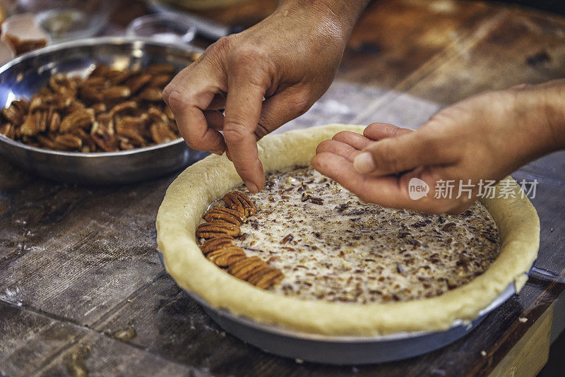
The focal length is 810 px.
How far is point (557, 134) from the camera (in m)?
0.512
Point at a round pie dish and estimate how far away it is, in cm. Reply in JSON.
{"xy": [314, 310], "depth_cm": 49.5}
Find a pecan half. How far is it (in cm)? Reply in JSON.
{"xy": [217, 229], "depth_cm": 58.7}
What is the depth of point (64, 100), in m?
0.767
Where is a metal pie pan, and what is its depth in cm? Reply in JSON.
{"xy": [342, 343], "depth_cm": 49.9}
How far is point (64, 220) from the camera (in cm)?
67.9
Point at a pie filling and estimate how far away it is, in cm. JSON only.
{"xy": [343, 243], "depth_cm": 57.6}
